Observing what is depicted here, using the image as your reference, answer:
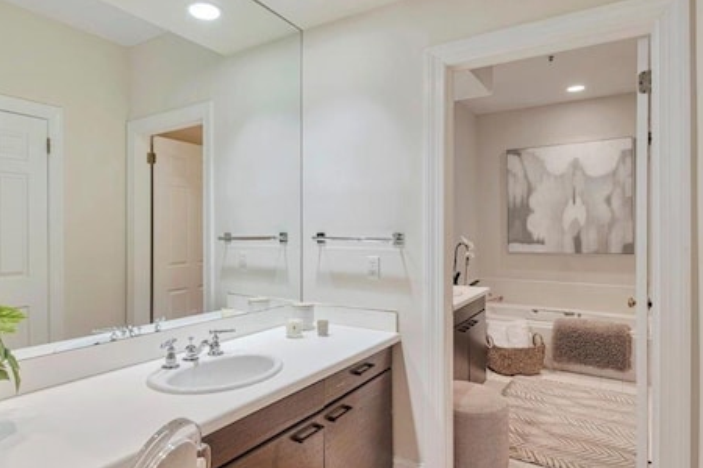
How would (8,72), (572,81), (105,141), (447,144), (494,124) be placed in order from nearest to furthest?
(8,72) < (105,141) < (447,144) < (572,81) < (494,124)

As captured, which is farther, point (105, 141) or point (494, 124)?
point (494, 124)

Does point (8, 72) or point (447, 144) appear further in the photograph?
point (447, 144)

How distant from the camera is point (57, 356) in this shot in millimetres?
1407

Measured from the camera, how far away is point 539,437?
289cm

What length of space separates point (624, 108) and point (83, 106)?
15.2 feet

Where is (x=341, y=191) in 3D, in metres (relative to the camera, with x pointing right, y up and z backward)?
(-0.06, 0.23, -2.33)

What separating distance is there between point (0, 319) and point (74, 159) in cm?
68

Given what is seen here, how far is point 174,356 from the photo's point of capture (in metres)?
1.65

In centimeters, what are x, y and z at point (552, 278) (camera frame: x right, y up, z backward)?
(206, -46, -478)

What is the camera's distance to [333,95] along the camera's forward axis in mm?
2349

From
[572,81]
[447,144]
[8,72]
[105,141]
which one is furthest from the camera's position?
[572,81]

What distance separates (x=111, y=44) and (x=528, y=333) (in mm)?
3927

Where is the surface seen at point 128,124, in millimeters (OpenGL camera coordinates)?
(-885, 436, -1700)

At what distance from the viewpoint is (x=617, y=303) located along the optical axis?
4.45 meters

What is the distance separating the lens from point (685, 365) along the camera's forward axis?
1629mm

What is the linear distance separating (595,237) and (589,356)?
116 cm

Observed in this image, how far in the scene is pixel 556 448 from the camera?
2.75 metres

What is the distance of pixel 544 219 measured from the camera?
15.5 feet

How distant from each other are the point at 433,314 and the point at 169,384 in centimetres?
117

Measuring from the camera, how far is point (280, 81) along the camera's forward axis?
246 cm

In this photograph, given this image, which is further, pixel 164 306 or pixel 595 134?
pixel 595 134

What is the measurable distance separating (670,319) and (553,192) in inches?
128
